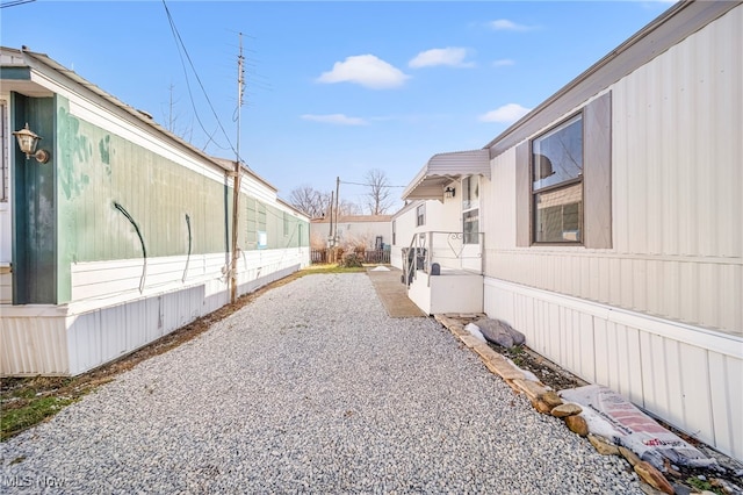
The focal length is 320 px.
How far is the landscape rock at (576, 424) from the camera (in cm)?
222.1
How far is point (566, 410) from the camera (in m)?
2.375
